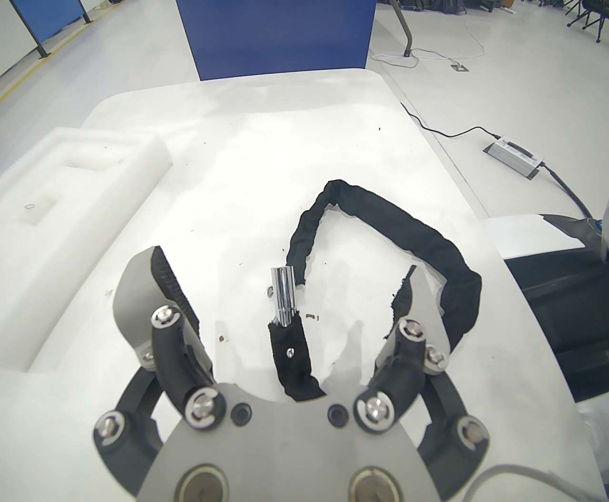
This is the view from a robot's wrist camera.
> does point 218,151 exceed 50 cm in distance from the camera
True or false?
false
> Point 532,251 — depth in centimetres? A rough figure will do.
50
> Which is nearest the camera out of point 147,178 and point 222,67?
point 147,178
